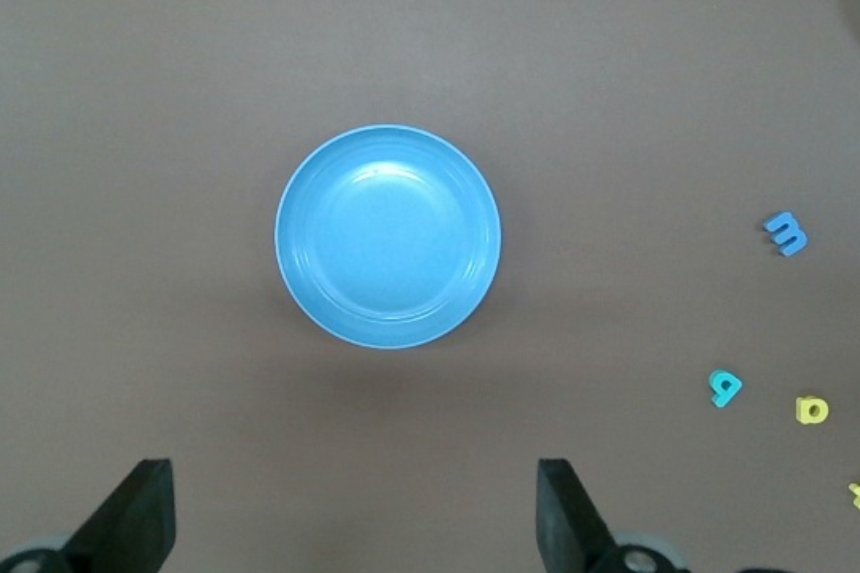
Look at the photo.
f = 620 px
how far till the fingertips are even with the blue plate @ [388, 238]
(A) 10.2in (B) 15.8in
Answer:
B
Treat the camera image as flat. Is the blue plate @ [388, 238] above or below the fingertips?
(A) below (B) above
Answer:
B
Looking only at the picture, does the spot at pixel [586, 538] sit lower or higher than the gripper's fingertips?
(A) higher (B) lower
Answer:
B
